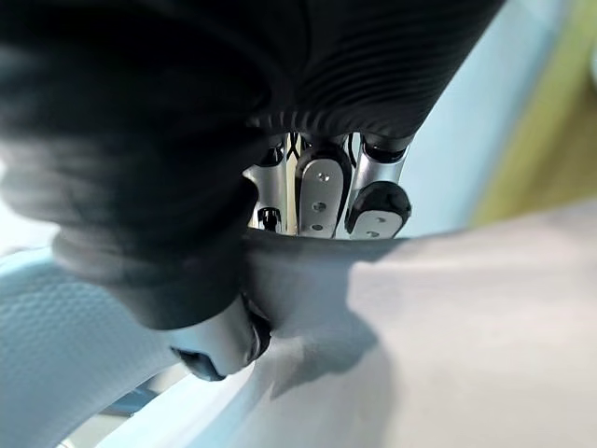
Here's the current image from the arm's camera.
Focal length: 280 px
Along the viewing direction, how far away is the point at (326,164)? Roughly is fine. around 10 centimeters
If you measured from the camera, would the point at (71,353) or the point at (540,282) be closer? the point at (71,353)
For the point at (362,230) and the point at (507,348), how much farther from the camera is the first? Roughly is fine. around 3 centimeters
